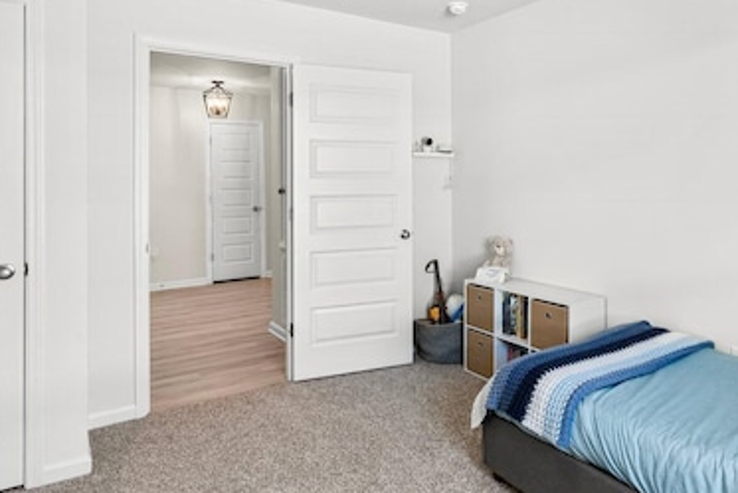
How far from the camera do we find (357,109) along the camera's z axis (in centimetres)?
400

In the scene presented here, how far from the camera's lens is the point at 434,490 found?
8.27ft

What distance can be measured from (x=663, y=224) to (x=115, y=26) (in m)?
3.33

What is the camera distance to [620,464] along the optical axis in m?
1.88

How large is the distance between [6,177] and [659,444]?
291cm

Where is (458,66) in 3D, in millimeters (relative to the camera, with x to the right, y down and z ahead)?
(754, -1497, 4377)

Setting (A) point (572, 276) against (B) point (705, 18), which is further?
(A) point (572, 276)

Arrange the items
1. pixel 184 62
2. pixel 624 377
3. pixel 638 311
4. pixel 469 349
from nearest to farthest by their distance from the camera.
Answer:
pixel 624 377 < pixel 638 311 < pixel 469 349 < pixel 184 62

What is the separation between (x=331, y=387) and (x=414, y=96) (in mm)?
2305

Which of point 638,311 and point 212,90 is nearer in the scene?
point 638,311

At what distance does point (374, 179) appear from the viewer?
13.5 ft

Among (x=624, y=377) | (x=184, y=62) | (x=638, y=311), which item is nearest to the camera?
(x=624, y=377)

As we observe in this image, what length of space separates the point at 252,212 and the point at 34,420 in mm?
5569

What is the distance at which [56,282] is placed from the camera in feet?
9.34

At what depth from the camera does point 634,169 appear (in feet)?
9.74

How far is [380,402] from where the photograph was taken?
353cm

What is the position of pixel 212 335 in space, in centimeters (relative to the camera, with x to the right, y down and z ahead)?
(-136, 78, 528)

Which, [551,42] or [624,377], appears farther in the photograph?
[551,42]

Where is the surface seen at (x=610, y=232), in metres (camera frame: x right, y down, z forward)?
(1.48, -0.08, 3.15)

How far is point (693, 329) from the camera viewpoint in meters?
2.69

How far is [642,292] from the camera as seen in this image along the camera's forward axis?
9.74ft

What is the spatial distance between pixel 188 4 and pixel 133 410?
2.47 meters

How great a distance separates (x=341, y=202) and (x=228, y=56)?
48.1 inches
